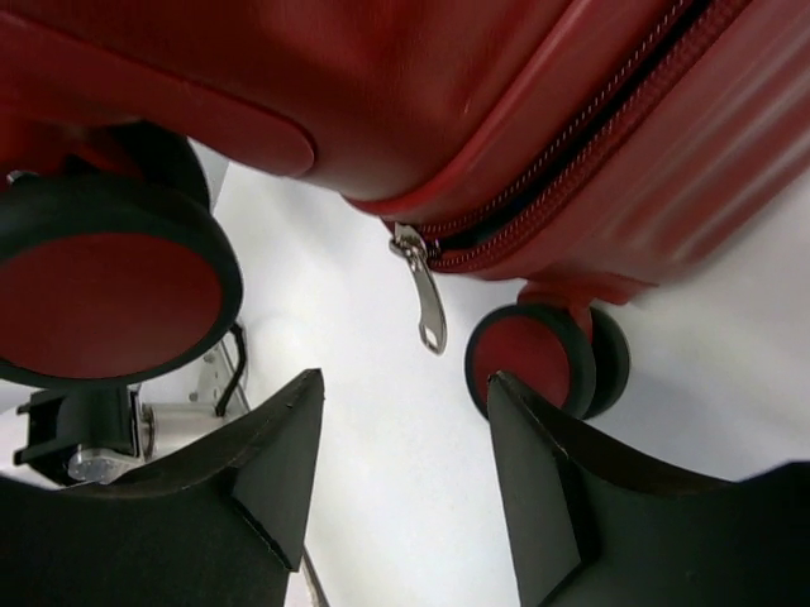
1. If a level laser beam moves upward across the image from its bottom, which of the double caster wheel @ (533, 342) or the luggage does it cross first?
the double caster wheel
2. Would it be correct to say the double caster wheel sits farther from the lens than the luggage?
yes
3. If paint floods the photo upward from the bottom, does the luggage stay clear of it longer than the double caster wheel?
yes
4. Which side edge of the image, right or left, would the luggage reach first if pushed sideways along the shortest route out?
right
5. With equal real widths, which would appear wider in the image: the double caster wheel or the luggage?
the luggage
